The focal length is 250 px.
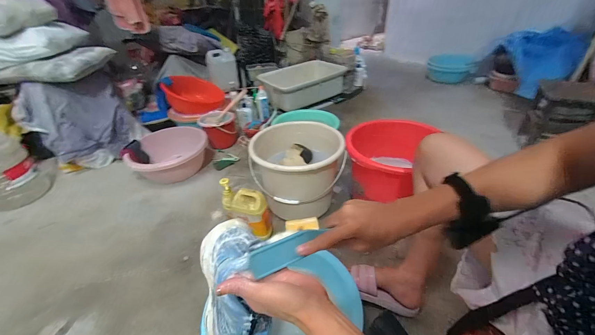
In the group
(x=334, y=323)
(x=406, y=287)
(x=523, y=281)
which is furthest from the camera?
(x=406, y=287)

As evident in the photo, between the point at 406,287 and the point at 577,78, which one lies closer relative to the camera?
the point at 406,287

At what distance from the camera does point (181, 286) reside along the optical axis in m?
0.771

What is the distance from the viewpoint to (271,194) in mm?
873

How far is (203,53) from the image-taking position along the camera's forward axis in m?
1.723

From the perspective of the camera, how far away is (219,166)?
1.316 m

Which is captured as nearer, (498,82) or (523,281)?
(523,281)

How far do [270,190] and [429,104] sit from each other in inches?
61.19

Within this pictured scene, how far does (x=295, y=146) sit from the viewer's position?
3.291ft

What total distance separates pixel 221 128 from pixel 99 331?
0.936 meters

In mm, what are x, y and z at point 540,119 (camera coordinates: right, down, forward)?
(1185, -233, 1228)

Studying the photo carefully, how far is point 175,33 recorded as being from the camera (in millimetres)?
1744

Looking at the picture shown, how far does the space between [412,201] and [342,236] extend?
0.109 m

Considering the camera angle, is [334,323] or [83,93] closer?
[334,323]

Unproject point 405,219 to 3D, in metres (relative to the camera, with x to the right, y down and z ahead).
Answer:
(0.145, 0.070, 0.338)

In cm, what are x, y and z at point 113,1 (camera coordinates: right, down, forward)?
(-111.6, -101.0, 153.1)

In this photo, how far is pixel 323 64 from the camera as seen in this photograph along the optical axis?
194.3 centimetres

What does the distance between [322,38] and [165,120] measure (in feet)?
4.338

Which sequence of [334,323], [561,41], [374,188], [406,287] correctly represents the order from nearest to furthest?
1. [334,323]
2. [406,287]
3. [374,188]
4. [561,41]

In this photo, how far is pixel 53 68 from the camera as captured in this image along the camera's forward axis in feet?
3.609

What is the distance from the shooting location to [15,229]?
1132 mm

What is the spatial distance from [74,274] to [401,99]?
82.57 inches

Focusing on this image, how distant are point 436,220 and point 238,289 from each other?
0.265 m
